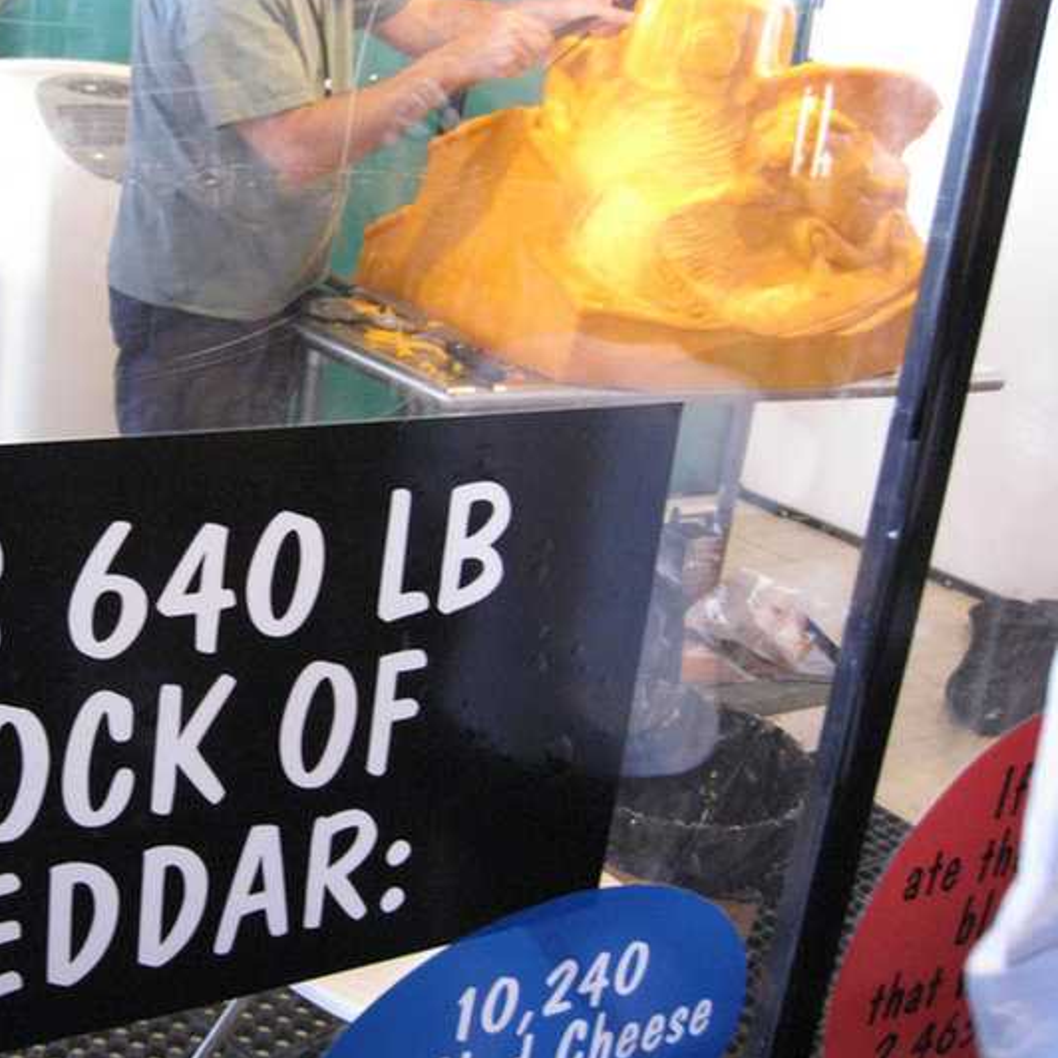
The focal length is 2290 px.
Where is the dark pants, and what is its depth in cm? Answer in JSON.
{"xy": [201, 368], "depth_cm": 454.2}
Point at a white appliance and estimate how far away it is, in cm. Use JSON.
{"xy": [32, 251], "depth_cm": 436.7}
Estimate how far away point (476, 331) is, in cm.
511.5
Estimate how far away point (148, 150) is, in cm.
447.9
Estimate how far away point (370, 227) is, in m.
4.788
